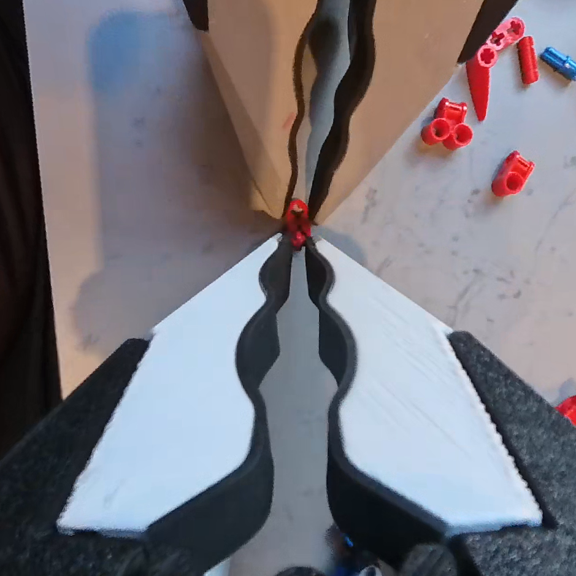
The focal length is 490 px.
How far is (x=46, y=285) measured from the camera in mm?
252

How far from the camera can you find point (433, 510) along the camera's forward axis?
65 millimetres

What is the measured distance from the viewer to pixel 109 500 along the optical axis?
0.067m

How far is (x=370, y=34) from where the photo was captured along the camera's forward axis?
113mm

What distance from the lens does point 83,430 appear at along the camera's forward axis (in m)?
0.077

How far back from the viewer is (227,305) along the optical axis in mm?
105

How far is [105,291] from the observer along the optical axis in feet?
0.529

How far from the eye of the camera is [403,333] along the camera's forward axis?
0.097 metres
